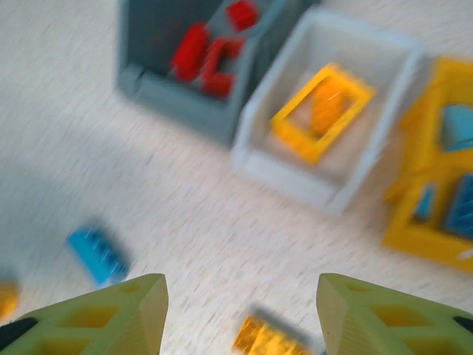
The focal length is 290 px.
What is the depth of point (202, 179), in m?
0.330
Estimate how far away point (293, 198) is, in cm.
31.2
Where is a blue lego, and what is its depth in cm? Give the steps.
Position in the image: (107, 266)
Edge pixels: (85, 266), (111, 246)
Apparent span = √((111 - 85)² + (266 - 246)²) = 33 px
Physical span ≈ 3.4 cm
Distance from the camera = focal length · physical span / apparent span = 290 · 3.4 / 33 = 29.9 cm
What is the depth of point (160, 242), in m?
0.309
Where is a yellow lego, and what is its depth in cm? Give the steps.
Position in the image: (309, 146)
Edge pixels: (289, 146), (350, 74)
Apparent span = √((350 - 289)² + (146 - 74)²) = 94 px
Physical span ≈ 10.3 cm
Distance from the camera = focal length · physical span / apparent span = 290 · 10.3 / 94 = 31.8 cm
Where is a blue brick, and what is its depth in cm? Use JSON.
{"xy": [459, 222], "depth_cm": 26.2}
